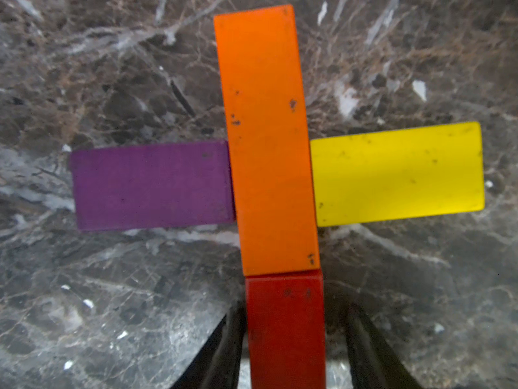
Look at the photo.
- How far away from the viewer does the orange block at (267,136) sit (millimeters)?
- The camera is 78 mm from the orange block at (267,136).
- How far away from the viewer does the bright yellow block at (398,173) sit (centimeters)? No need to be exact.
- I'd estimate 8 cm.
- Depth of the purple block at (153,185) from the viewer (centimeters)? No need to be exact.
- It's 8 cm away.
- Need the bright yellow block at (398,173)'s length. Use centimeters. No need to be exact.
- 6 cm.
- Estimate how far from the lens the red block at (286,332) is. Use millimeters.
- About 82 mm from the camera.
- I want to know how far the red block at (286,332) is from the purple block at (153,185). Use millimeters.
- 71 mm
